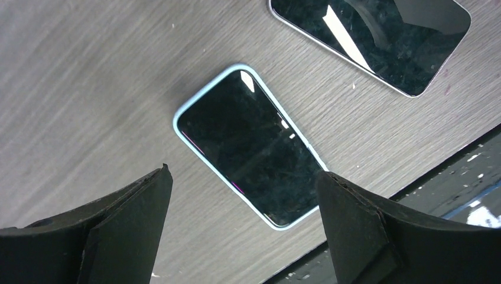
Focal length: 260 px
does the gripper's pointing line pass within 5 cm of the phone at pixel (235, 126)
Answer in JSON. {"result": true}
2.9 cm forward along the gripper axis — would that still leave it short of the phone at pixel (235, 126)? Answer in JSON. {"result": true}
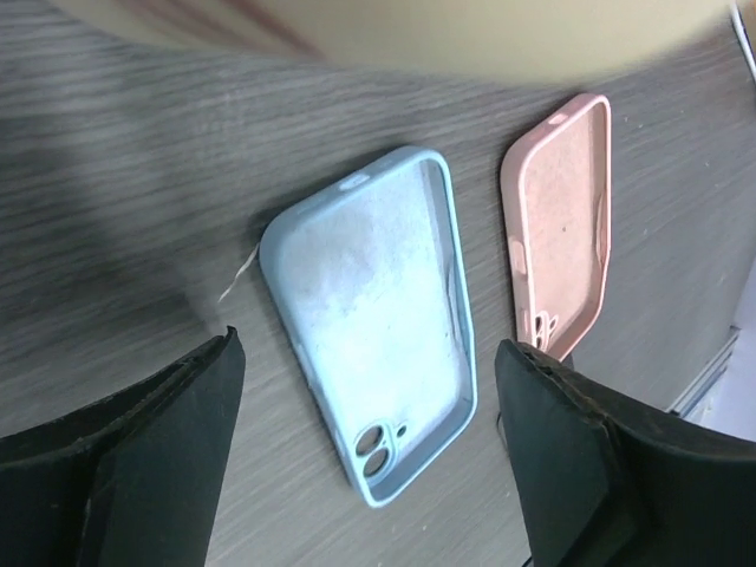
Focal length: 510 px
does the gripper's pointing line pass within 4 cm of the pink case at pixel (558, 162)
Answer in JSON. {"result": false}
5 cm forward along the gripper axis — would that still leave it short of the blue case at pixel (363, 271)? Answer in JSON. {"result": false}
